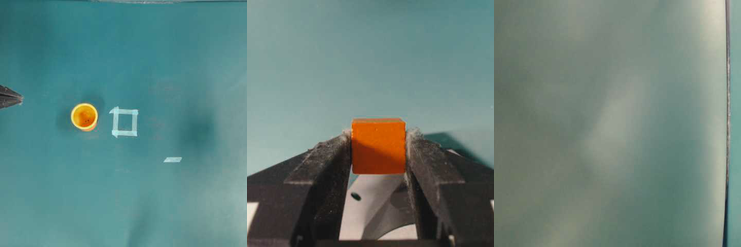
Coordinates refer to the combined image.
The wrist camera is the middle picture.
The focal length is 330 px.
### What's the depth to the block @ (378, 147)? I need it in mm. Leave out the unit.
141

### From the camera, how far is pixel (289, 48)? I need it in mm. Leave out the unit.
366

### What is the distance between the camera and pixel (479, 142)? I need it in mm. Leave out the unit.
354

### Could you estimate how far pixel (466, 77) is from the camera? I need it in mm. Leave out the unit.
349

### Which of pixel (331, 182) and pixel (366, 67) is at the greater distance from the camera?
pixel (366, 67)

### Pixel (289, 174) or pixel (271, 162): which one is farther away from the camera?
pixel (271, 162)

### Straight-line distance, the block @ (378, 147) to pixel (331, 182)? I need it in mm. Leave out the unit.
36

